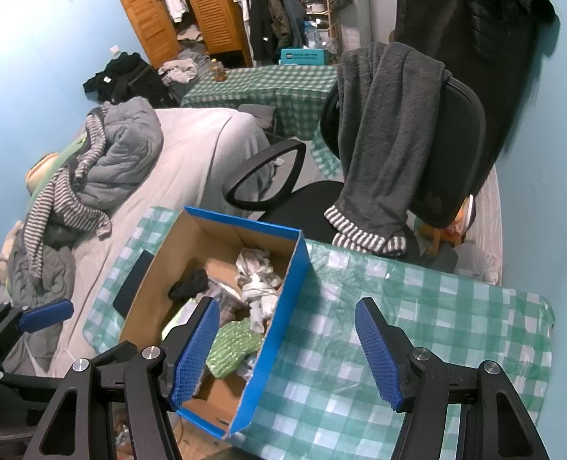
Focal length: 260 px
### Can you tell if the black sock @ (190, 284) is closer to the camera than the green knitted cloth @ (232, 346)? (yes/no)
No

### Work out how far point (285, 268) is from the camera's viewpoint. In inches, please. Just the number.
17.6

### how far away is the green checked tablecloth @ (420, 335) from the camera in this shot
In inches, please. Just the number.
13.6

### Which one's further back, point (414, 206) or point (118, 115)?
point (118, 115)

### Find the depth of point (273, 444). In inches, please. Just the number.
11.8

